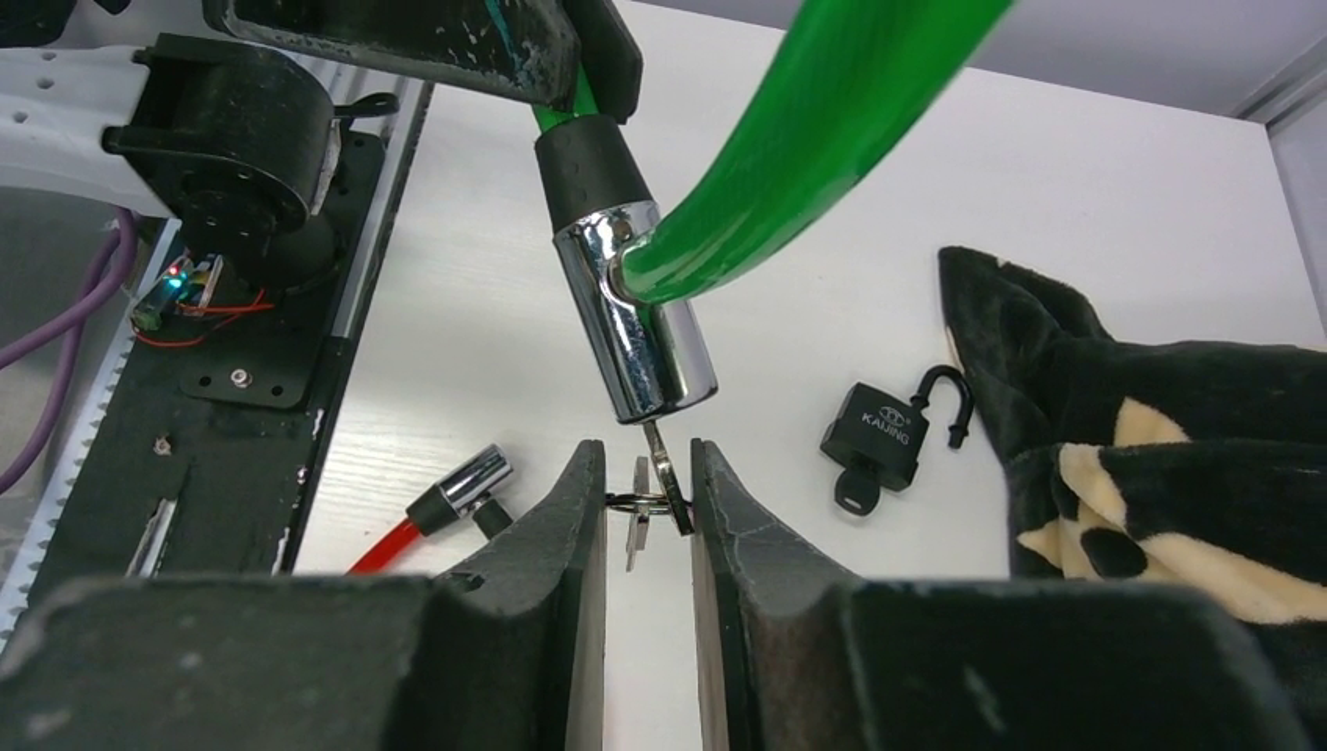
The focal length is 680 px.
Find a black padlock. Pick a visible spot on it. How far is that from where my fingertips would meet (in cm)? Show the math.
Where the fingertips would meet: at (652, 454), depth ≈ 15.0 cm
Black padlock: at (872, 438), depth ≈ 40.6 cm
Forward = object depth − fingertip depth = 40.6 − 15.0 = 25.6 cm
Right of the fingertips ≈ 12.9 cm
Down from the fingertips ≈ 2.0 cm
Straight-line distance = √(forward² + right² + down²) = √(25.6² + 12.9² + 2.0²) = 28.7 cm
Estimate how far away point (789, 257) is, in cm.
47.6
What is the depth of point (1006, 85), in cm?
56.7
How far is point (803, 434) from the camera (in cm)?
43.0
